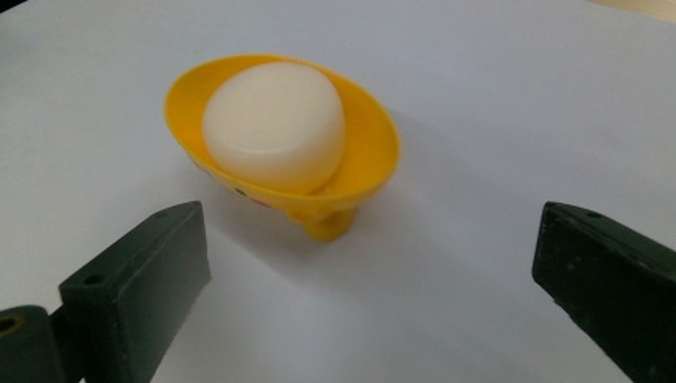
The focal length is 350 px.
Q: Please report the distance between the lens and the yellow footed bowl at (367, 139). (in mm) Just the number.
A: 165
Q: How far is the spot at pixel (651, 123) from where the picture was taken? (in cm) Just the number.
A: 19.8
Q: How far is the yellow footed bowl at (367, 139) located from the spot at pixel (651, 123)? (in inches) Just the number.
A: 6.7
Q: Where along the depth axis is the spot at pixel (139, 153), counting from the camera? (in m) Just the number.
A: 0.235
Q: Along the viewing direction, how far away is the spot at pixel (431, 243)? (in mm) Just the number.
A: 178
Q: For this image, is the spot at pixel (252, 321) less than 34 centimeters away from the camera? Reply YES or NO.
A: YES.
